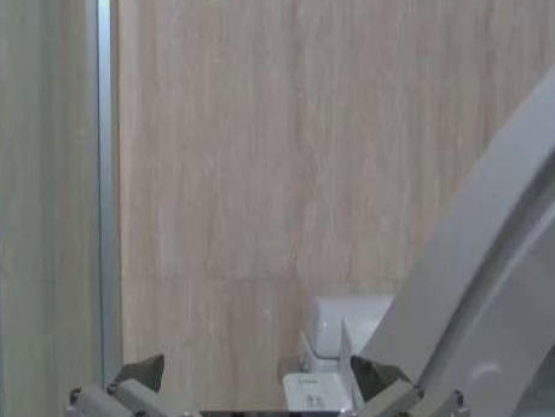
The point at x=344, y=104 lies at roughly 84.7 centimeters from the camera.
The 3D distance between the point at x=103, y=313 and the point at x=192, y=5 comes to 50.0 centimeters.
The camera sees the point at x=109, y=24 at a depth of 75.0 centimeters.
